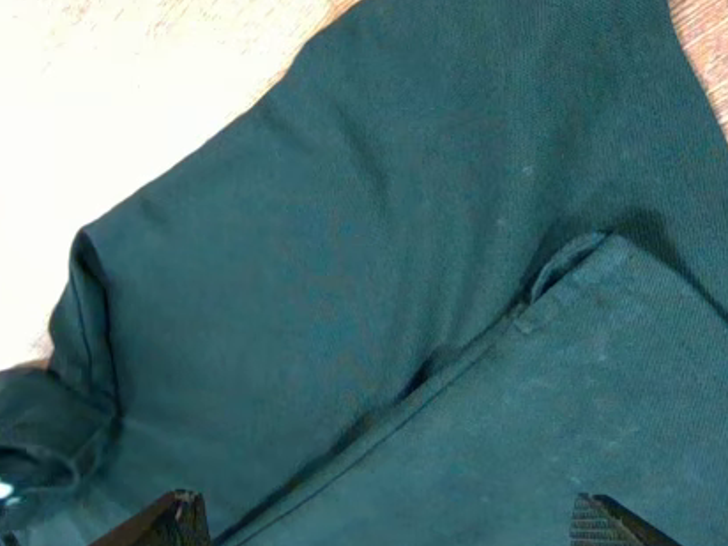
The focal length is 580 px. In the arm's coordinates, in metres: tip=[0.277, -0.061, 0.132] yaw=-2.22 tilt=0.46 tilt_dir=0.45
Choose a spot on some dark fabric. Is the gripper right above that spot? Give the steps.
Dark fabric: at (483, 126)
Spot straight below the gripper: (535, 332)
Offset right in the image ≈ -0.025 m
Offset up in the image ≈ 0.075 m
Image right, in the arm's axes = (cos(yaw), sin(yaw)) = (cos(-2.22), sin(-2.22)) = (-0.605, -0.797)
Image up, in the arm's axes = (-sin(yaw), cos(yaw)) = (0.797, -0.605)
Move = offset right * image right + offset up * image up = -0.025 * (-0.605, -0.797) + 0.075 * (0.797, -0.605) = (0.075, -0.025) m
Goal = tip + move = (0.277, -0.061) + (0.075, -0.025) = (0.352, -0.086) m
Length of the move = sqrt(0.075^2 + (-0.025)^2) = 0.079 m
Lined up (within 0.02 m)? 0.079 >= 0.02, so no
